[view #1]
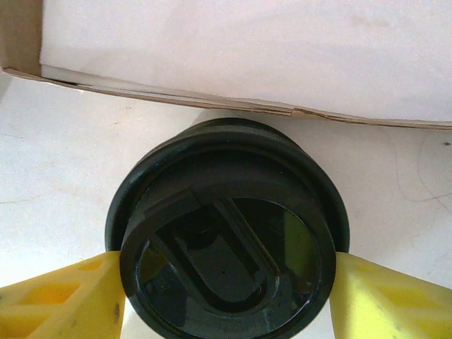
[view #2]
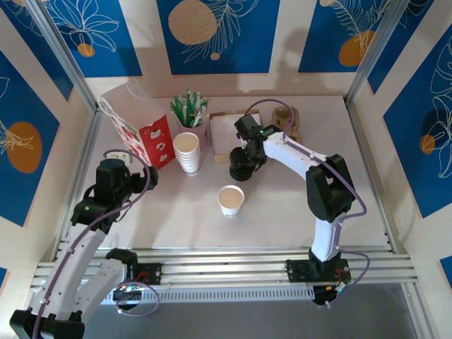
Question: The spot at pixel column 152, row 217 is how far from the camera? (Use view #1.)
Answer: 8.4 cm

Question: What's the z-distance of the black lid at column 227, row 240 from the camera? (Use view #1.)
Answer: 9.0 cm

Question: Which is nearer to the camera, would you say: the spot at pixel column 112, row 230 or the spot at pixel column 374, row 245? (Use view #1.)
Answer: the spot at pixel column 112, row 230

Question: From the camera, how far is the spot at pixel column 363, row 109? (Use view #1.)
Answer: 11.4 cm

